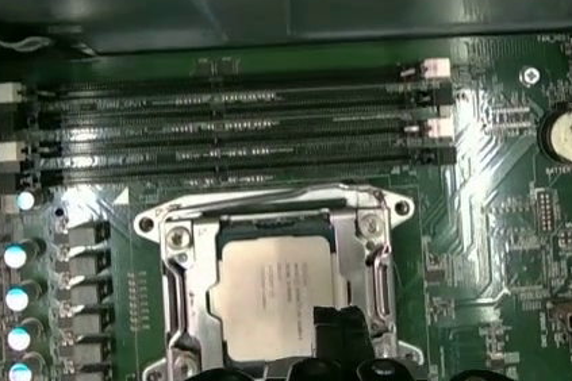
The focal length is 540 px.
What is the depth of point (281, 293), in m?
0.19
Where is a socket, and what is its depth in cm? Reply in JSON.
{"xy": [267, 287], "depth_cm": 18.9}
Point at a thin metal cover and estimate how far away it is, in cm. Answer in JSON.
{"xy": [191, 289], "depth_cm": 19.0}
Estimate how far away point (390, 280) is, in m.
0.19
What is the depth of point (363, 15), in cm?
16.9
